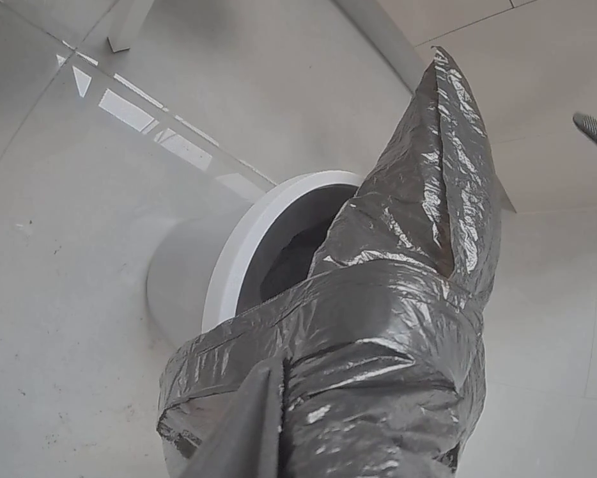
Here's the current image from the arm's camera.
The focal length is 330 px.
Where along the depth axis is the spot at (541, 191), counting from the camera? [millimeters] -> 903 millimeters
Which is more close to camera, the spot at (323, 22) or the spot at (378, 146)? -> the spot at (323, 22)
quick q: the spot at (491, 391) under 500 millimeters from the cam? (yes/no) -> no
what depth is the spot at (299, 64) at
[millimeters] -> 547 millimeters
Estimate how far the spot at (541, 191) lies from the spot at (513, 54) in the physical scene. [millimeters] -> 546 millimeters
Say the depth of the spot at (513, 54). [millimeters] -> 530 millimeters
